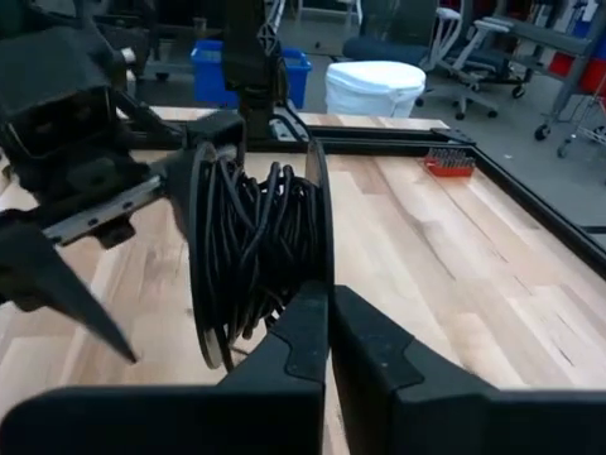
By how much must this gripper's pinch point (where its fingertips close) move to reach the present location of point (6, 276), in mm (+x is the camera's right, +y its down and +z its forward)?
(-141, 3, 70)

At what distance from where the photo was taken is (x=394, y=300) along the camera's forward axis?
39.4 cm

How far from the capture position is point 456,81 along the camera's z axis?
373.5cm

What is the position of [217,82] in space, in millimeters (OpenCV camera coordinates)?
(-404, -682, 1920)

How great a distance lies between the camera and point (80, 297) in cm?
18.1

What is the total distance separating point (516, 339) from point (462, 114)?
10.947ft

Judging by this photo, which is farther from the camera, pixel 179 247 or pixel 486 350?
pixel 179 247

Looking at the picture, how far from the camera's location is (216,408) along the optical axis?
35 millimetres

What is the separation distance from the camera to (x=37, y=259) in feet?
0.586

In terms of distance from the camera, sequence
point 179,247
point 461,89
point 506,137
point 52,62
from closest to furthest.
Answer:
point 52,62 → point 179,247 → point 506,137 → point 461,89

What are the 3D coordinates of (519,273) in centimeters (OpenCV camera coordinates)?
(23.6, 5.0, 45.3)

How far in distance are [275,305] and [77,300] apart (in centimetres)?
11.1

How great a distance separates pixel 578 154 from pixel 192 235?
3.532 meters

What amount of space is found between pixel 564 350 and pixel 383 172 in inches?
13.28

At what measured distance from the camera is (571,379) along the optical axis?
0.342 metres

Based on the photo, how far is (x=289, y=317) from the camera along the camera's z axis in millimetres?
82

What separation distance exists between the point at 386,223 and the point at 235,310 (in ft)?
1.338

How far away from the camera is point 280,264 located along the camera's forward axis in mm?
119

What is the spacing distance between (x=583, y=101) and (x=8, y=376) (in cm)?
382.9

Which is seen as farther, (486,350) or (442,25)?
(442,25)

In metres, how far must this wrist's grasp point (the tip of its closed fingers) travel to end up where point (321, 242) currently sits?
0.017

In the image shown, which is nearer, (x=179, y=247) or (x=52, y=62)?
(x=52, y=62)

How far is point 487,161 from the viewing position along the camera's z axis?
0.663m

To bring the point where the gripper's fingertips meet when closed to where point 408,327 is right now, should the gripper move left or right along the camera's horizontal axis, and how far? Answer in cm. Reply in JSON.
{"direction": "right", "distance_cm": 8.7}

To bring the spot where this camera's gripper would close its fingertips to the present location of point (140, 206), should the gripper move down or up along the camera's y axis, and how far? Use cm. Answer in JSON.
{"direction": "up", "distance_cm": 3.1}

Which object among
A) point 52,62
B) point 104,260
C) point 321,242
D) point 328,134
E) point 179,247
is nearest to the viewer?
point 321,242

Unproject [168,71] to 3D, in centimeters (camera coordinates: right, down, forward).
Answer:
(-80.7, -93.3, 242.2)
